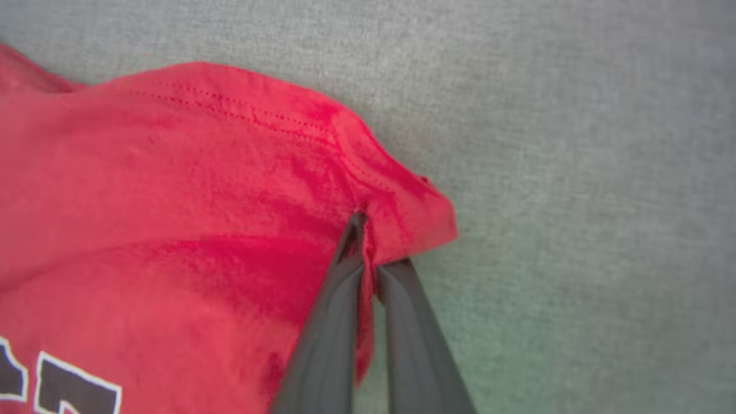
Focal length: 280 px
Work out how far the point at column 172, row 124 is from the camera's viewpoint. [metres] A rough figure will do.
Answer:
about 0.11 metres
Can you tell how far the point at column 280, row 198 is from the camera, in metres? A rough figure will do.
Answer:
about 0.11 metres
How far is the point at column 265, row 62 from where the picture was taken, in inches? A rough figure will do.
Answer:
about 4 inches
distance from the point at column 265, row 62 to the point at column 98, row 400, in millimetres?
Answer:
about 160 millimetres
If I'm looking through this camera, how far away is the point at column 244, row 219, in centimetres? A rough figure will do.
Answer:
about 11 centimetres
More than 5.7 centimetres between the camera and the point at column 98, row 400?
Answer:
yes
